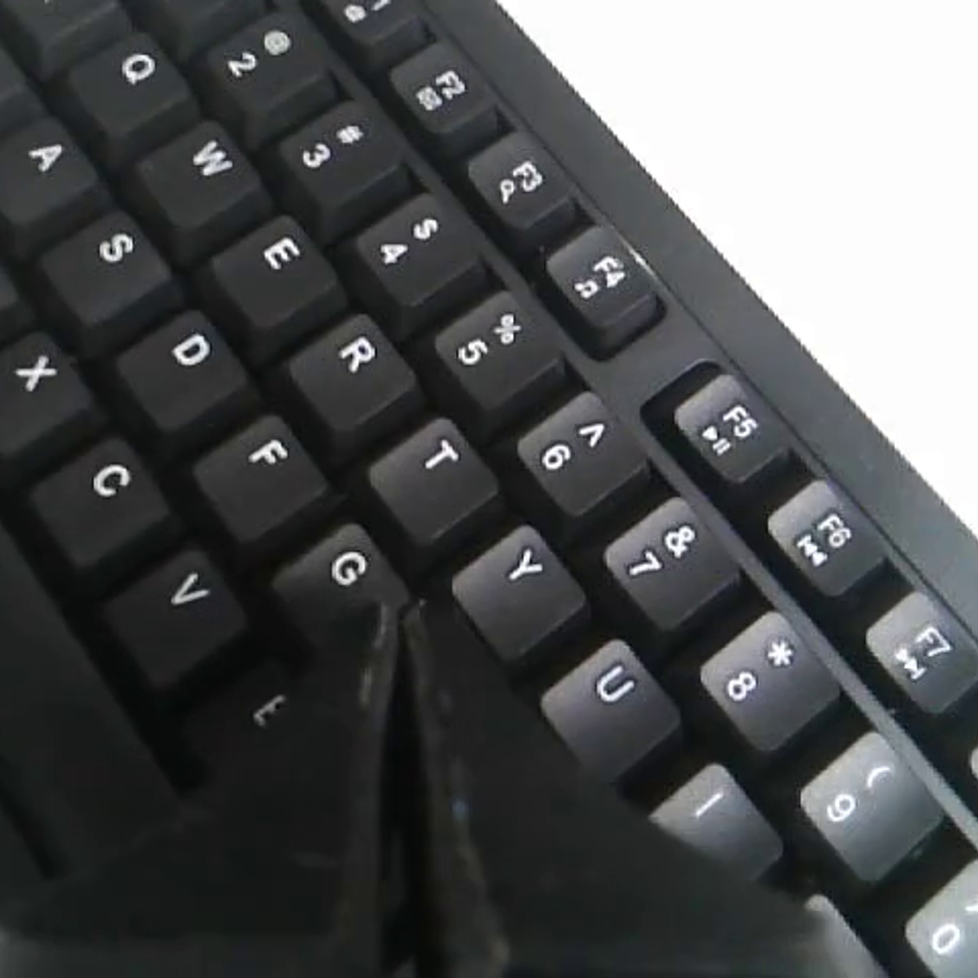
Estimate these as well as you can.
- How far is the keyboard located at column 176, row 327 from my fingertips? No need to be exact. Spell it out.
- Six centimetres
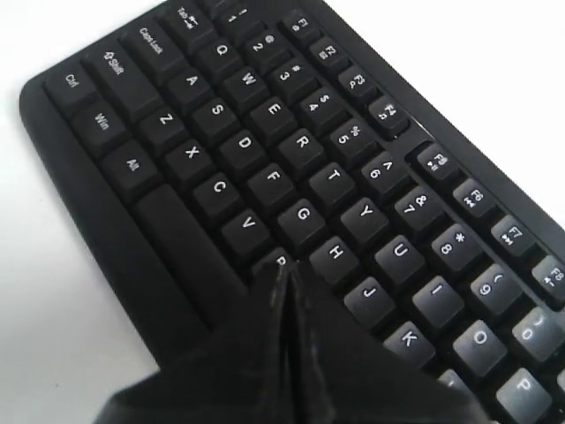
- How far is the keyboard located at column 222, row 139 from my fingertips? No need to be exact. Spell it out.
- Nine centimetres
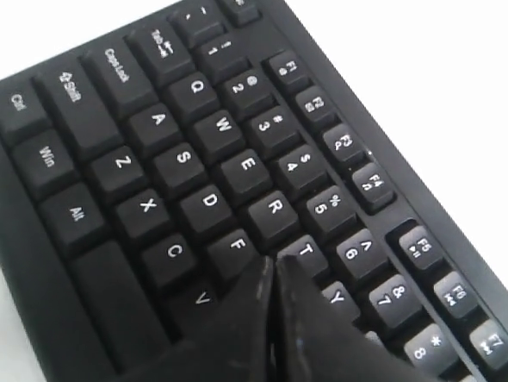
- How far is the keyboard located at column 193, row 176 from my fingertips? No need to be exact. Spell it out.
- Six centimetres
